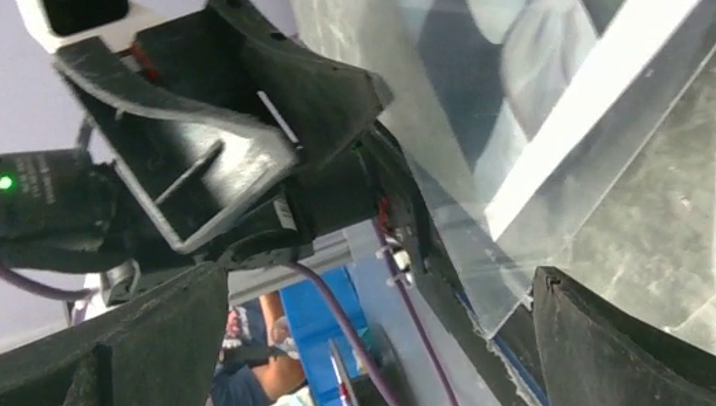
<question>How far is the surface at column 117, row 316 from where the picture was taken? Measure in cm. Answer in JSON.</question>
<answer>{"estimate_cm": 11}</answer>
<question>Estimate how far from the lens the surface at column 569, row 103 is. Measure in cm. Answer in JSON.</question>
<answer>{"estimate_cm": 16}</answer>
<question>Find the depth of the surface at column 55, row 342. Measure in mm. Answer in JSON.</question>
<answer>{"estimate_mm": 96}</answer>
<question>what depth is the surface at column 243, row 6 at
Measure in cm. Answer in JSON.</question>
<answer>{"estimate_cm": 30}</answer>
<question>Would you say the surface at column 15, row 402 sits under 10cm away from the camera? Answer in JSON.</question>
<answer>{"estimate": true}</answer>
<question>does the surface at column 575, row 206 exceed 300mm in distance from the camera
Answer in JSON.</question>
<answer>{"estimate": false}</answer>
